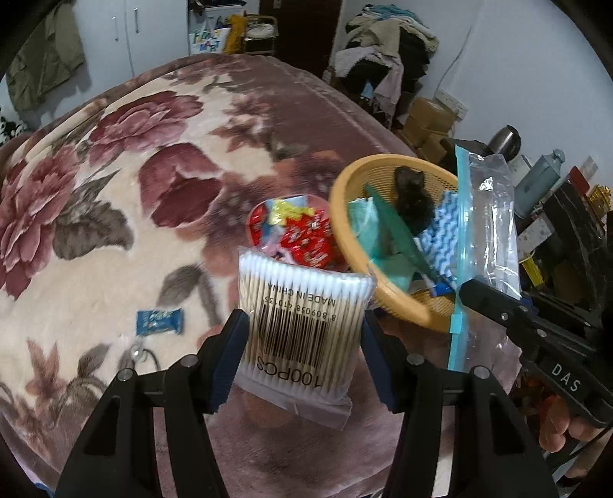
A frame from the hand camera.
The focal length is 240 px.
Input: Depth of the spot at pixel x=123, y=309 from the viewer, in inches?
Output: I'd say 10.2 inches.
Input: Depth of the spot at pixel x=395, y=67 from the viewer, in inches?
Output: I'd say 39.8 inches.
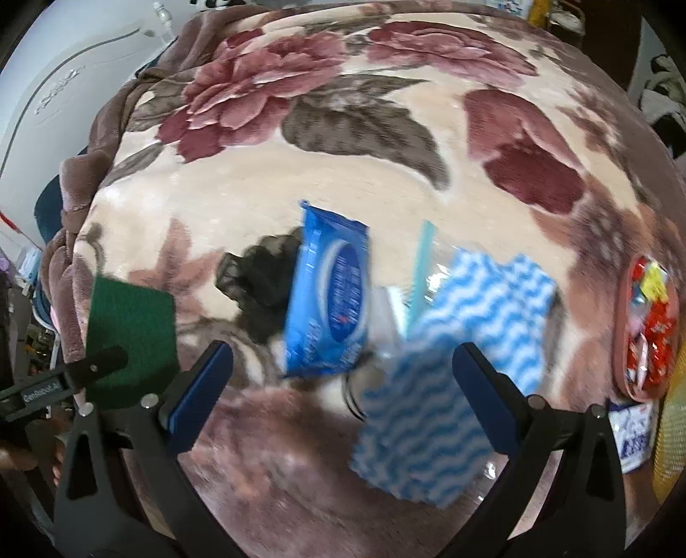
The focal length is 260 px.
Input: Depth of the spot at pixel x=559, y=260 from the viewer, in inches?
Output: I'd say 6.5 inches.
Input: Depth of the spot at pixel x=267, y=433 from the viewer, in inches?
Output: I'd say 7.2 inches.
